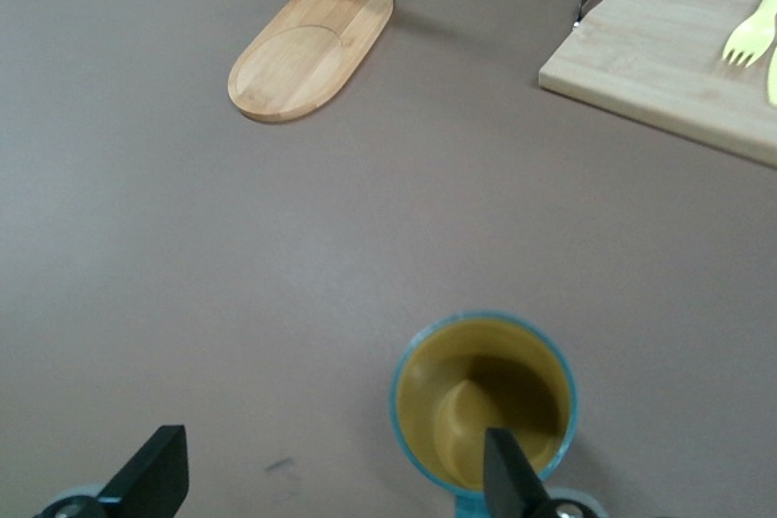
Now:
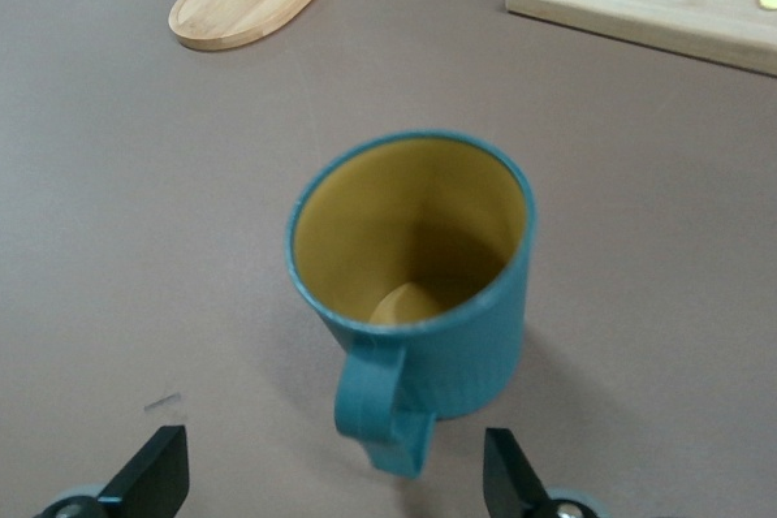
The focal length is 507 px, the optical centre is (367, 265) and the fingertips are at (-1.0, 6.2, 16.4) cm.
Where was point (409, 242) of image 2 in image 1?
[470, 360]
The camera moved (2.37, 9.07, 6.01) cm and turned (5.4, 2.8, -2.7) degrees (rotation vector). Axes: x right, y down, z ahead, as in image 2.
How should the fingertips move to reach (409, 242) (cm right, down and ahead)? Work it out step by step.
Same point in image 1: (470, 360)
Lens distortion: small
Without the rotation = (470, 360) rotated by (-5.4, -2.8, 2.7) degrees = (441, 414)
Parallax in y = 414 - 242 = 172 px
Pixels from centre = 414 - 265 = 149 px
Depth = (focal length * move down - pixels from centre * move ahead) / parallax = (507 * 9.07 - 149 * 6.01) / 172 = (4598.49 - 895.49) / 172 = 3703 / 172 = 21.5 cm
Right of the camera = (x - centre x) * depth / focal length = (409 - 367) * 21.5 / 507 = 1.8 cm
Down from the camera = (y - centre y) * depth / focal length = (242 - 265) * 21.5 / 507 = -1.0 cm
Offset = (right, down, depth) - fingertips = (1.8, -1.0, 21.5) - (-1.0, 6.2, 16.4) = (2.8, -7.2, 5.1) cm
Between the fingers? no
